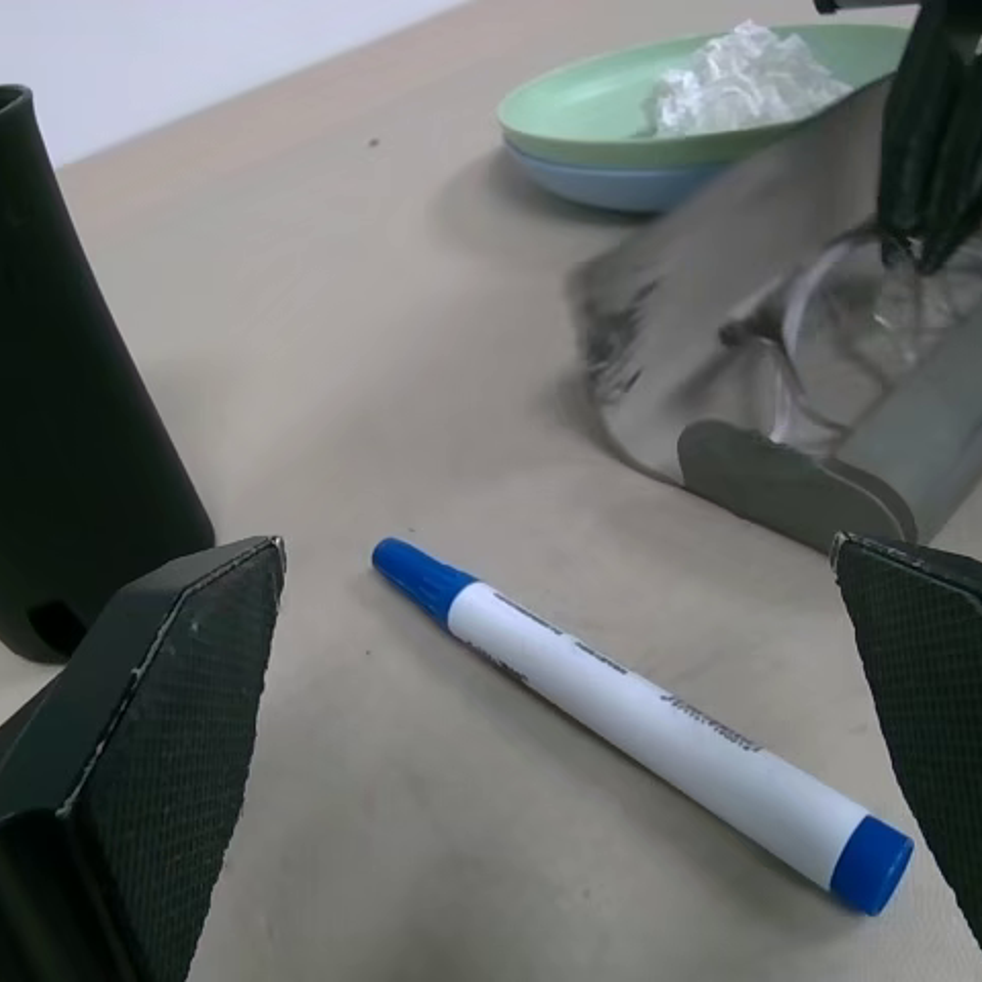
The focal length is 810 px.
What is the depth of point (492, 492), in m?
0.200
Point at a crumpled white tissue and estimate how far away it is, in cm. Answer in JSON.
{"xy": [737, 72], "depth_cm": 30.7}
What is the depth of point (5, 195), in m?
0.133
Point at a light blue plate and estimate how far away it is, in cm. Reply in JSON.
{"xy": [622, 185], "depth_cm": 29.5}
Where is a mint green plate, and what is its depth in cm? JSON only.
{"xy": [602, 115], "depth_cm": 39.5}
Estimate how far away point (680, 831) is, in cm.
12.7
